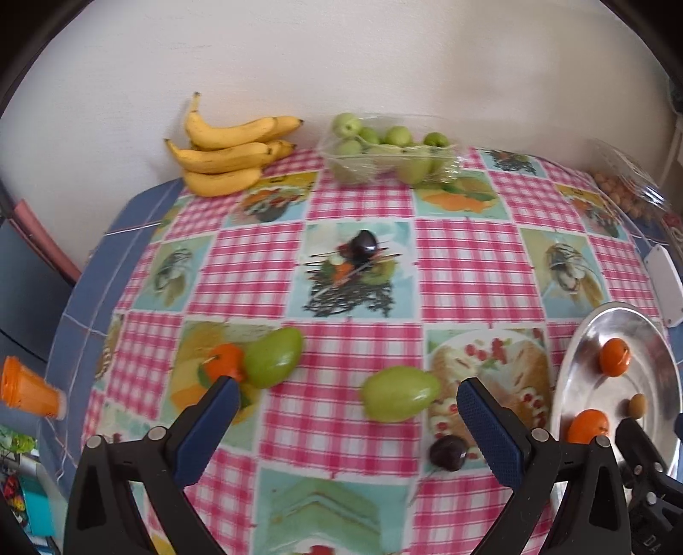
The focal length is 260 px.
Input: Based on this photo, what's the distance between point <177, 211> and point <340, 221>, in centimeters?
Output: Roughly 31.8 cm.
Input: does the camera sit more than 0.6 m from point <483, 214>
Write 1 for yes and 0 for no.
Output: 0
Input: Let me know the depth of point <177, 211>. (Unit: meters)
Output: Somewhere near 0.382 m.
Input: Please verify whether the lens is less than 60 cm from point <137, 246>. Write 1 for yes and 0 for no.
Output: 1
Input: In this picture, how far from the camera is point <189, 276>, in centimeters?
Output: 28.9 cm from the camera.
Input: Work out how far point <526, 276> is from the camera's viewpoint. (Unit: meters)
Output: Maybe 0.222 m.
